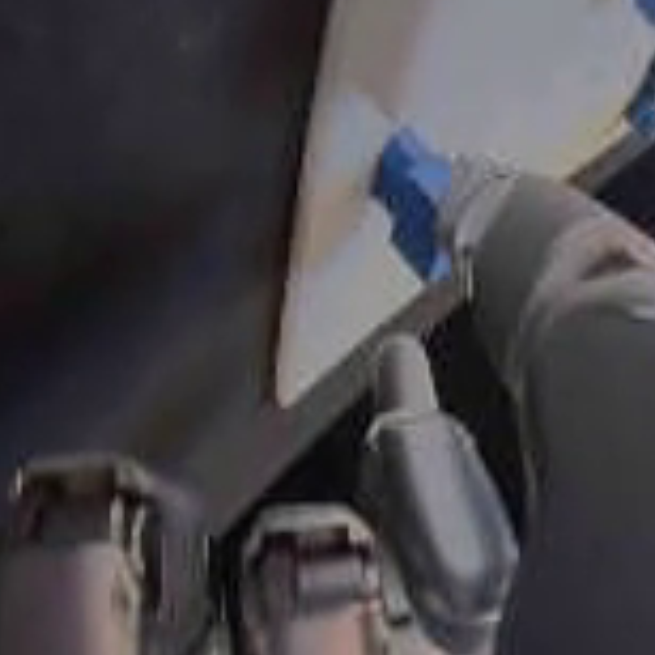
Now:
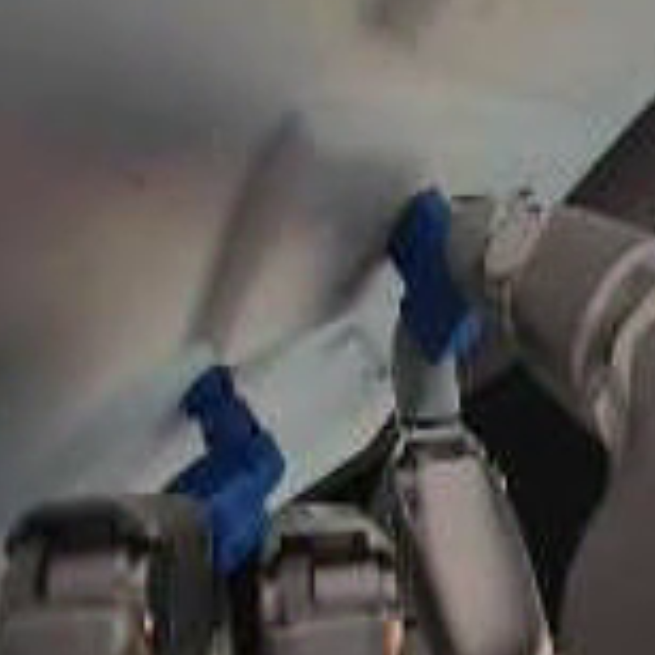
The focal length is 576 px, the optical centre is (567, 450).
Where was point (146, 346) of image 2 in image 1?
out of view
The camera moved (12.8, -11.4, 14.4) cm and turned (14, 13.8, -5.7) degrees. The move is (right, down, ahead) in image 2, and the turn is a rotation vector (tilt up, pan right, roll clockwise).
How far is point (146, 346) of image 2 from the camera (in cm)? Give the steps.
Match in image 1: out of view, so can't triangulate
Estimated depth ≈ 8.8 cm
